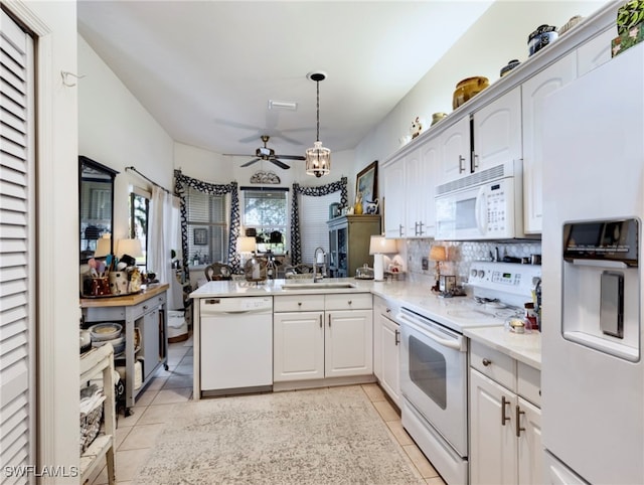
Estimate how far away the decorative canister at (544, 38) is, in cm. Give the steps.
Edges: (527, 46), (556, 27)
True size ≈ 16.7 cm
Size in the image = √((556 − 527)² + (46 − 27)²) = 35 px
Focal length ≈ 320 px
Depth = focal length × true size ÷ size in the image = 320 × 16.7 ÷ 35 = 152.7 cm
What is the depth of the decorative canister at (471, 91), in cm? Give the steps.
Edges: (452, 105), (488, 79)
True size ≈ 29.5 cm
Size in the image = √((488 − 452)² + (105 − 79)²) = 44 px
Depth = focal length × true size ÷ size in the image = 320 × 29.5 ÷ 44 = 214.5 cm
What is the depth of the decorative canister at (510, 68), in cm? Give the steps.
Edges: (499, 75), (519, 60)
True size ≈ 13.7 cm
Size in the image = √((519 − 499)² + (75 − 60)²) = 25 px
Depth = focal length × true size ÷ size in the image = 320 × 13.7 ÷ 25 = 175.4 cm
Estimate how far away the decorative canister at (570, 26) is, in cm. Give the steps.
Edges: (558, 35), (581, 15)
True size ≈ 13.2 cm
Size in the image = √((581 − 558)² + (35 − 15)²) = 30 px
Depth = focal length × true size ÷ size in the image = 320 × 13.2 ÷ 30 = 140.8 cm
